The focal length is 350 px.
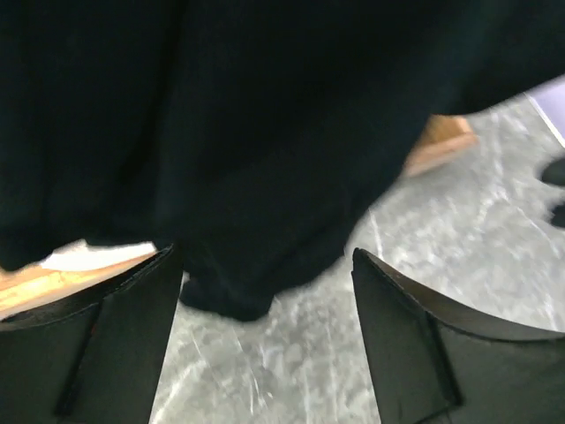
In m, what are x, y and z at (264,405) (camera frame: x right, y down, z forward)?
(-0.016, 0.177, 0.319)

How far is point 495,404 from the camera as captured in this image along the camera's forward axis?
2.16 inches

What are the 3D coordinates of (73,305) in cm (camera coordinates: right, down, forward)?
(-5.1, 2.2, 8.4)

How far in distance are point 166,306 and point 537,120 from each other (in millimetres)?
664

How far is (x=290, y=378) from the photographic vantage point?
33.2cm

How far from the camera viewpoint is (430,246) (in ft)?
1.39

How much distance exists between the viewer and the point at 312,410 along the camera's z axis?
327 millimetres

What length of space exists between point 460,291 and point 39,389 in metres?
0.44

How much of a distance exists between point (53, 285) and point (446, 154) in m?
0.42

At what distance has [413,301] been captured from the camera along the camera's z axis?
8.8cm

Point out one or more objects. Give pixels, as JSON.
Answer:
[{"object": "underwear", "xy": [247, 133]}]

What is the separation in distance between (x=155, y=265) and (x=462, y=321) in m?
0.09

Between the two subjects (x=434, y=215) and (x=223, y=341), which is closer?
(x=223, y=341)

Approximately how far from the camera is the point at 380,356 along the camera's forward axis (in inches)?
4.22

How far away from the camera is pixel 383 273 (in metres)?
0.11

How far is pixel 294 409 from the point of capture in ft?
1.06

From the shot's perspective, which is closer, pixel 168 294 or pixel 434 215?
pixel 168 294
